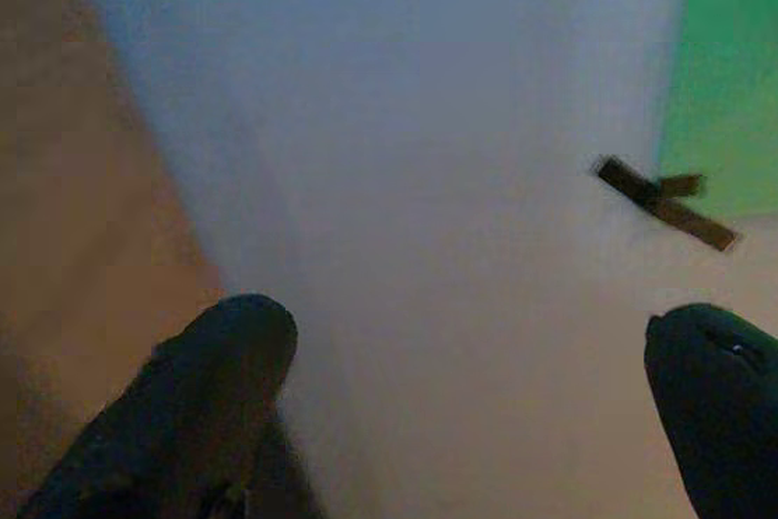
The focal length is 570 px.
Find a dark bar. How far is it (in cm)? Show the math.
Location: (666, 203)
Opposite edges: (658, 218), (680, 175)
Size in the image = sqrt((680 - 658)**2 + (218 - 175)**2) = 48 px
Actual size ~ 3.4 cm
Depth = focal length * actual size / size in the image = 570 * 3.4 / 48 = 40.4 cm
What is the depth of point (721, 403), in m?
0.076
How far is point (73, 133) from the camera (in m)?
0.302
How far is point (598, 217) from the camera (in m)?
0.410
